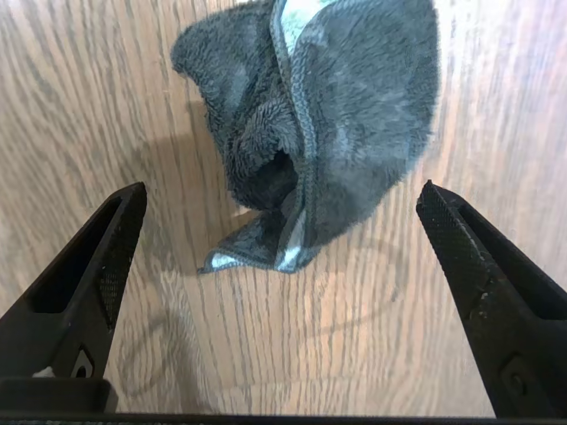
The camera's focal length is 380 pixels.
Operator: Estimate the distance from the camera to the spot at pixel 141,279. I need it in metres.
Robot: 0.247m
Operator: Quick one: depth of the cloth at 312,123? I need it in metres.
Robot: 0.151m
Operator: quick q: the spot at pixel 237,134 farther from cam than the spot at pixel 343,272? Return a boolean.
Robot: false
